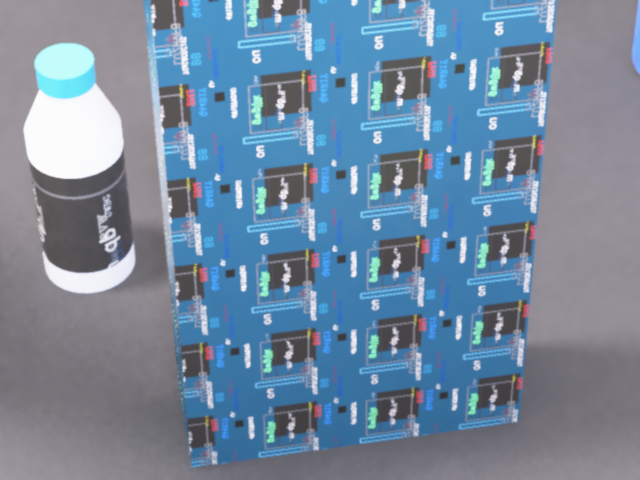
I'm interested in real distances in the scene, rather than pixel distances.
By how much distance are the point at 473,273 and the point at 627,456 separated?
0.463 feet

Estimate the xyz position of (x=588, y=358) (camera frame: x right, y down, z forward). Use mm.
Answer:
(144, 64, 1023)

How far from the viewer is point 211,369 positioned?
3.028 ft

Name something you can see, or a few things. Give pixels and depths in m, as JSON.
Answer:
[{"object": "bottle", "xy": [78, 174], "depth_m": 1.004}]

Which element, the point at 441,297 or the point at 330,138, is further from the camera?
the point at 441,297

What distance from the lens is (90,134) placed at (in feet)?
3.27

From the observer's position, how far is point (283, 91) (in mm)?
814

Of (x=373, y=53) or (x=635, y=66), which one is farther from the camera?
(x=635, y=66)

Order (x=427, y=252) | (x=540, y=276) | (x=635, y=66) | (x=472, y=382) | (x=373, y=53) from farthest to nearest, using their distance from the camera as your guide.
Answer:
1. (x=635, y=66)
2. (x=540, y=276)
3. (x=472, y=382)
4. (x=427, y=252)
5. (x=373, y=53)

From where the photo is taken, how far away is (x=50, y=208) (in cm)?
102.6

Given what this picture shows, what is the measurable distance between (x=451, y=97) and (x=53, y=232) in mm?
294

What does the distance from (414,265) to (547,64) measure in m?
0.12

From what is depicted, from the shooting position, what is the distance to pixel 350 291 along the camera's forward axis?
90.3 cm

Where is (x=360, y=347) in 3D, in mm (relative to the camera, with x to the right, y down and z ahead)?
(20, 52, 931)

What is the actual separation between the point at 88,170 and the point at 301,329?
165 millimetres

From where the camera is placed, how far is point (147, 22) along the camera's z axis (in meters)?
0.83

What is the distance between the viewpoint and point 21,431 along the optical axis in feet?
3.25

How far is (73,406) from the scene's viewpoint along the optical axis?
1.00 m
